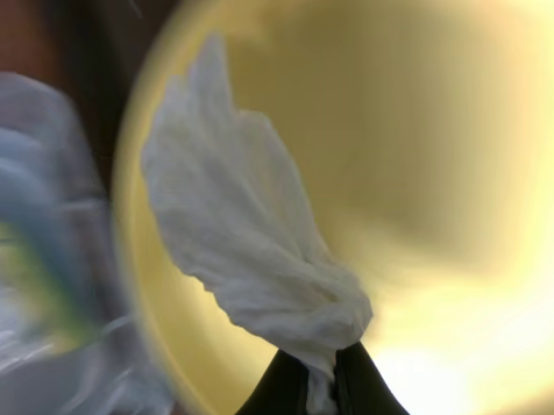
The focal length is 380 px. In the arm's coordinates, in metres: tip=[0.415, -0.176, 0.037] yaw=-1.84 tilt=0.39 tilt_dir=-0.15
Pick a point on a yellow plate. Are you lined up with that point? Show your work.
Yellow plate: at (475, 116)
Going straight down, the gripper lands at: (320, 298)
Gap right in the picture ≈ 0.050 m
Gap up in the picture ≈ 0.063 m
Picture right, in the arm's axes = (cos(yaw), sin(yaw)) = (cos(-1.84), sin(-1.84)) = (-0.266, -0.964)
Picture up, in the arm's axes = (-sin(yaw), cos(yaw)) = (0.964, -0.266)
Move = gap right · picture right + gap up · picture up = 0.050 · (-0.266, -0.964) + 0.063 · (0.964, -0.266) = (0.047, -0.065) m
Goal = tip + move = (0.415, -0.176) + (0.047, -0.065) = (0.462, -0.241) m
Distance to move = √(0.047² + (-0.065)²) = 0.080 m
Lined up (within 0.02 m)? 0.080 ≥ 0.02, so no
